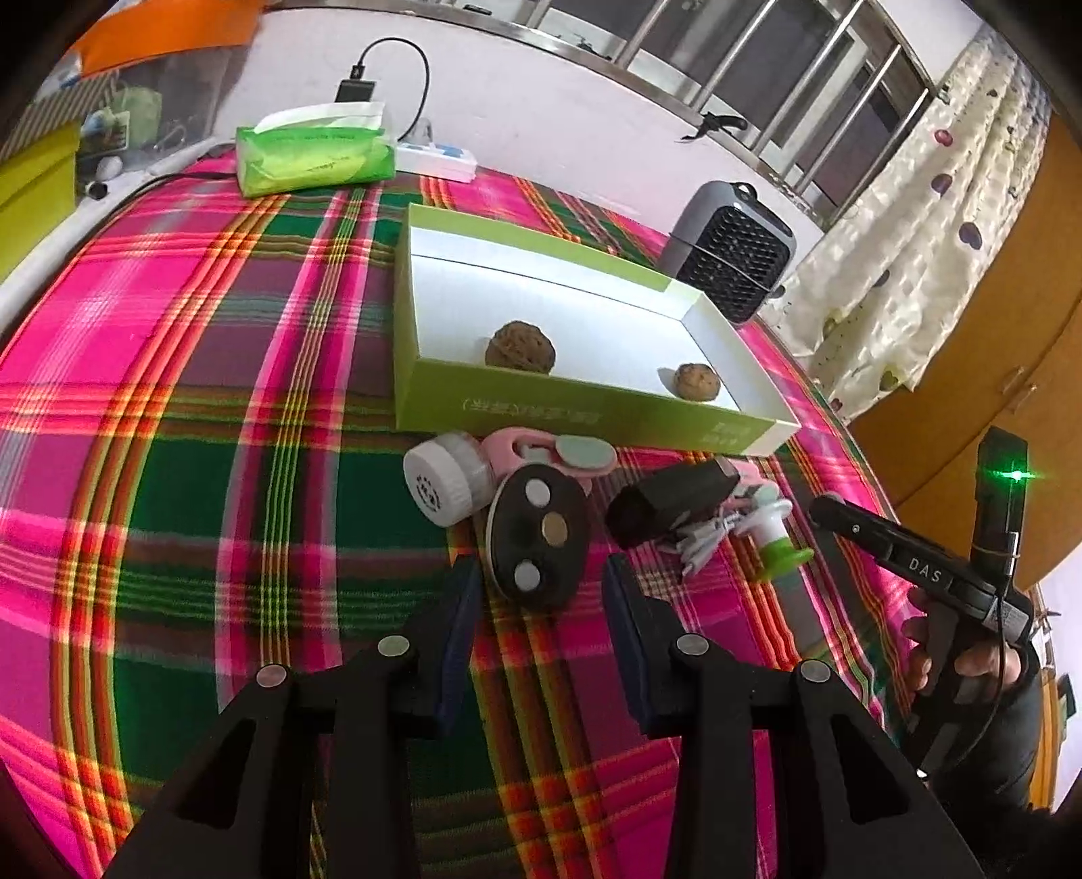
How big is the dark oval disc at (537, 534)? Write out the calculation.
Real size ≈ 4.6 cm
Edges: (523, 607), (551, 466)
Size in the image = √((551 − 523)² + (607 − 466)²) = 144 px
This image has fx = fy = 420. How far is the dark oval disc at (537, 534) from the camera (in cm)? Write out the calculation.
Depth = focal length × real size / size in the image = 420 × 4.6 / 144 = 13.4 cm
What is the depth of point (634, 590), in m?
0.097
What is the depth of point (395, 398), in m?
0.150
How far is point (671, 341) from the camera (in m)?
0.296
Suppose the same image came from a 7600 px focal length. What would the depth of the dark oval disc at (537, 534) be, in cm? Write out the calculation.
Depth = focal length × real size / size in the image = 7600 × 4.6 / 144 = 242.8 cm
